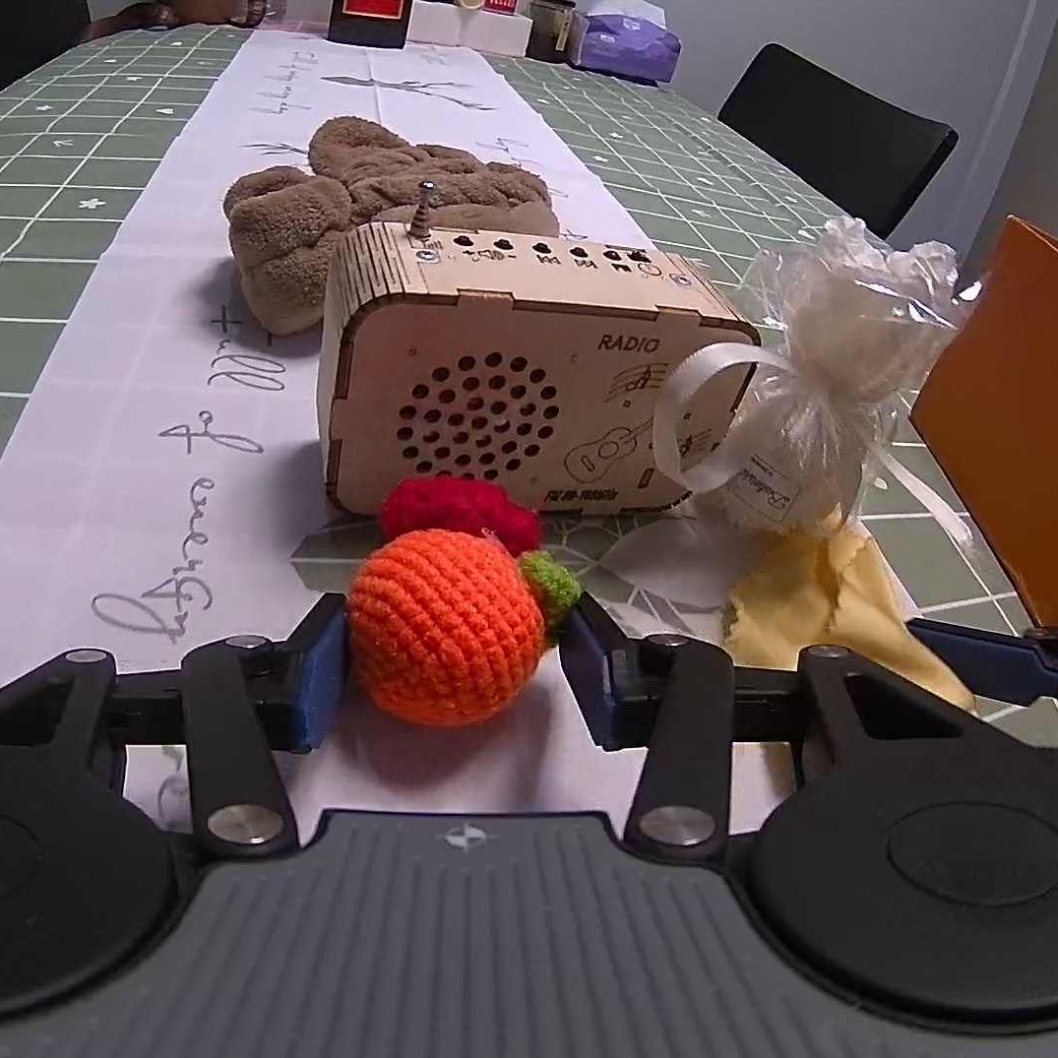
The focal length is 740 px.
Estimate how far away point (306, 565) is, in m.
0.186
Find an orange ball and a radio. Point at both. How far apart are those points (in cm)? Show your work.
Orange ball: pixel (441, 611), depth: about 12.8 cm
Radio: pixel (501, 358), depth: about 17.4 cm
Difference across the image: about 5.1 cm
Depth difference = 17.4 - 12.8 = 4.6 cm
Total distance = sqrt(difference across the image^2 + depth difference^2) = sqrt(5.1^2 + 4.6^2) = 6.9 cm
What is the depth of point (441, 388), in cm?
17.5
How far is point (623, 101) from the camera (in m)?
0.801
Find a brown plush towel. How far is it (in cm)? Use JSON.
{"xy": [288, 216], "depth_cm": 24.2}
